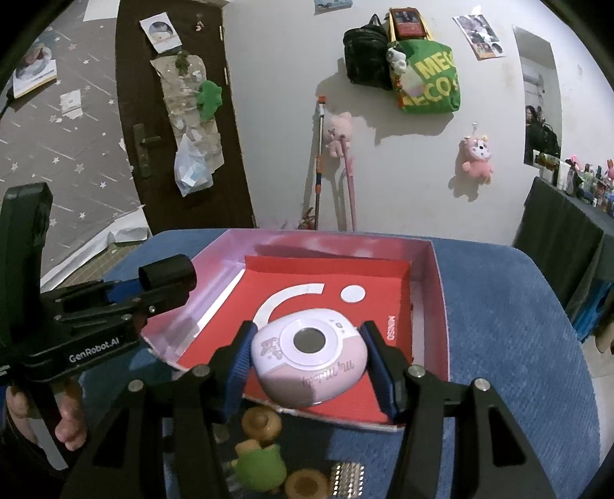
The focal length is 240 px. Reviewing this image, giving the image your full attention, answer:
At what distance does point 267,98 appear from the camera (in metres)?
1.140

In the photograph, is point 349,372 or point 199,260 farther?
point 199,260

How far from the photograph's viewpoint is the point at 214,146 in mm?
1141

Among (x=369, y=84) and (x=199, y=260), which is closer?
(x=199, y=260)

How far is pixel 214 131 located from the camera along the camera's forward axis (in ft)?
3.643

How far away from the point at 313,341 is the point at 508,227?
155.0cm

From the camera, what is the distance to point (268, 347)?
9.4 cm

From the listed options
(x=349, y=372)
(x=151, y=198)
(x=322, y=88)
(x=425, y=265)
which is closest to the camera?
(x=349, y=372)

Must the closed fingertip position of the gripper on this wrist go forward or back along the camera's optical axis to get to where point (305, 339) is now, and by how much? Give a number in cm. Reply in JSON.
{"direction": "back", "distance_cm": 3.4}

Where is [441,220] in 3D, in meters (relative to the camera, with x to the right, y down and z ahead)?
(0.786, -0.270, 1.203)

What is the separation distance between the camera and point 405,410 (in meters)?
0.060

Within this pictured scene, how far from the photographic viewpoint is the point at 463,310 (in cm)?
25.7

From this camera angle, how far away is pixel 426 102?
771 mm

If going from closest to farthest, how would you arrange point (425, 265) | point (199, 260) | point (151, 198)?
point (425, 265) < point (199, 260) < point (151, 198)

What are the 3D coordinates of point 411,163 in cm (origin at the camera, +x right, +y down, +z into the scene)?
(56.1, -55.7, 109.4)

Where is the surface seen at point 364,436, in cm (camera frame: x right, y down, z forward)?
(4.9, 14.6, 15.9)

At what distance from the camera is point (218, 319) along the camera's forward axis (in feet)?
0.988

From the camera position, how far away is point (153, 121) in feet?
2.479

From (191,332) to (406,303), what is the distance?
11.21 inches

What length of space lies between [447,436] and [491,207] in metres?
1.371

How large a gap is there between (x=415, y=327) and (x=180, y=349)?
29.2 cm

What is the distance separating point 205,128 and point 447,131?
4.240ft

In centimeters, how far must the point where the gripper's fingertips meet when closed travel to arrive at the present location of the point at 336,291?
19.5

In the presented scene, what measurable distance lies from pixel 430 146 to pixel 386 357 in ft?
4.219

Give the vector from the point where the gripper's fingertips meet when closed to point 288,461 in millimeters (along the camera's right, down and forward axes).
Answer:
(-17, 127, 18)

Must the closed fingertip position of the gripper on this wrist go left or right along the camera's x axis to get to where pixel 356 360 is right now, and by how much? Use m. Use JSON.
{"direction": "right", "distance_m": 0.019}

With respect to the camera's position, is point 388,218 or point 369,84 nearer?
point 369,84
